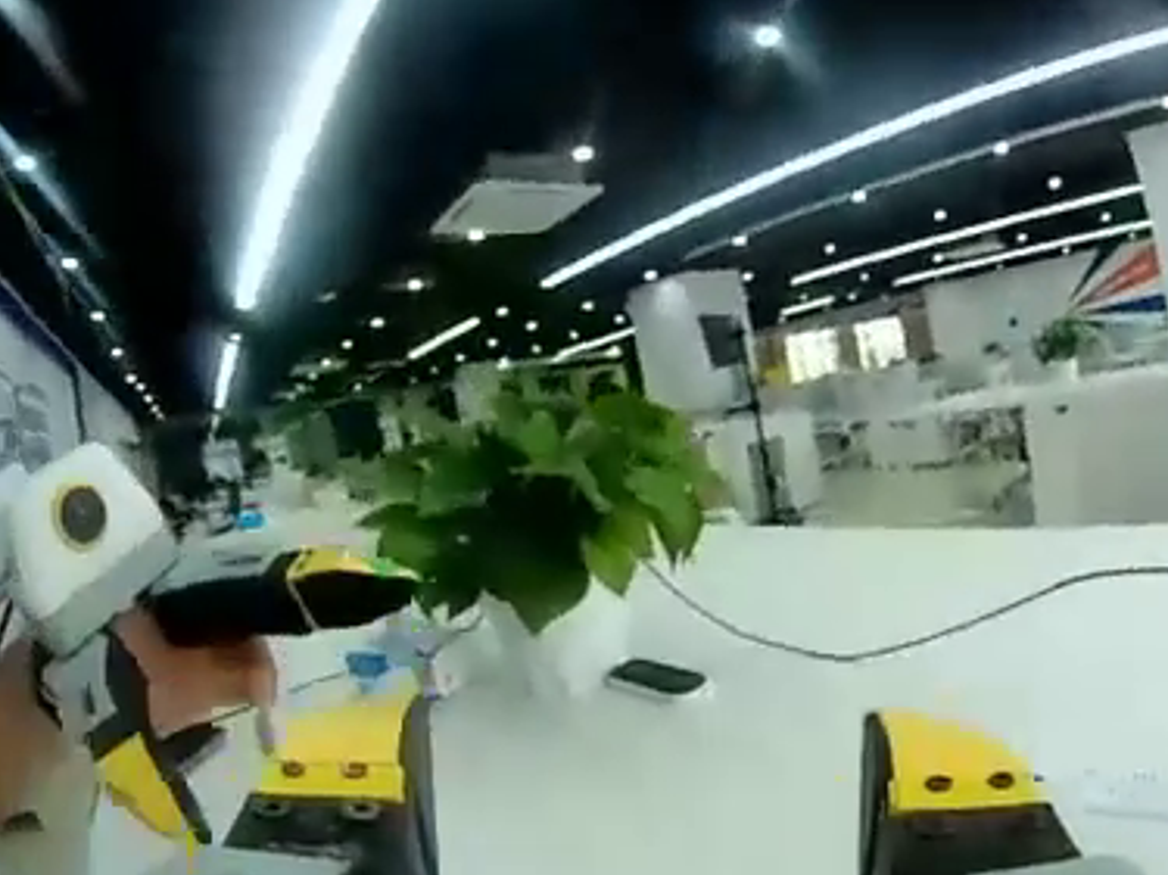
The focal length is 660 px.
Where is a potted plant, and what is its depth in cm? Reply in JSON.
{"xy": [527, 509], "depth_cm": 57.4}
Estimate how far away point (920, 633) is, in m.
0.639
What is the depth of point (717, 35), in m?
2.865
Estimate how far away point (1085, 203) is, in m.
4.654
